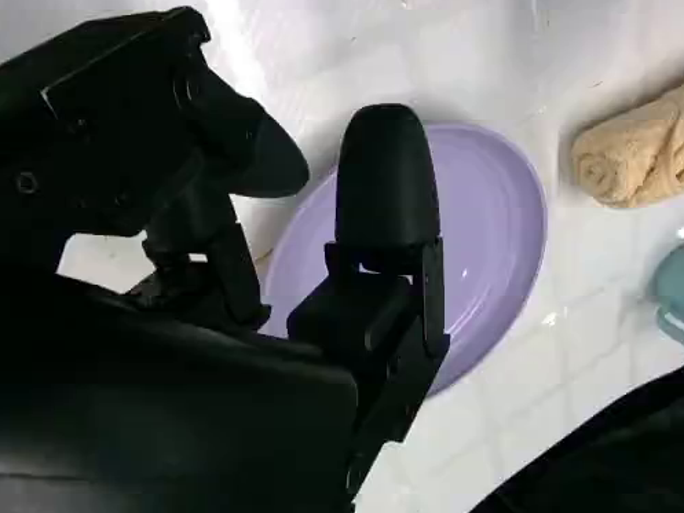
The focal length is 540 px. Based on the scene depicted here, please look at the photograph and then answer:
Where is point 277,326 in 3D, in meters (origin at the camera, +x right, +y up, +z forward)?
(-0.038, -0.042, 0.325)

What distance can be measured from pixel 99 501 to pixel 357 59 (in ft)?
0.870

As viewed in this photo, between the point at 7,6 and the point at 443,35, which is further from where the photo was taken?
the point at 443,35

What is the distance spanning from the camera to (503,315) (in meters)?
0.398

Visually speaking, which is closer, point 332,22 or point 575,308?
point 332,22

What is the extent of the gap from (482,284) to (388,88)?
0.165m

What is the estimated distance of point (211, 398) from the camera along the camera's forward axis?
0.065m

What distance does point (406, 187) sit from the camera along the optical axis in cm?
11.8

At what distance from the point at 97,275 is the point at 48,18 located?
0.402 ft

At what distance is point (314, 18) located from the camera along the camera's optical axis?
0.268m

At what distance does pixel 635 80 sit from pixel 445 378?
25.4 cm

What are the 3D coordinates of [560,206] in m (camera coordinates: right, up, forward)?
(0.165, 0.037, 0.400)

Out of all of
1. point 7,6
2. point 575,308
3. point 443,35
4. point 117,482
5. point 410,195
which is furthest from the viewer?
point 575,308

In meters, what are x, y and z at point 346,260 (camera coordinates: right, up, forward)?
(0.001, -0.001, 0.124)

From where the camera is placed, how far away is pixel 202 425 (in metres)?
0.064

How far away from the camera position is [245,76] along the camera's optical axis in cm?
26.6

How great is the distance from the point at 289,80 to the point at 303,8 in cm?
3.5

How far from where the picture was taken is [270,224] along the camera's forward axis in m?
0.306

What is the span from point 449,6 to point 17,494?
303 millimetres

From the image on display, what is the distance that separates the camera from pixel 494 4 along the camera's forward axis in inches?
11.95

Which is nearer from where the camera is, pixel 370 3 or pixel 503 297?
pixel 370 3

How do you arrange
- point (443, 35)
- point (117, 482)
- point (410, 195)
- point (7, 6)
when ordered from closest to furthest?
point (117, 482), point (410, 195), point (7, 6), point (443, 35)

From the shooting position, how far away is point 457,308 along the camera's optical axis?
1.292ft
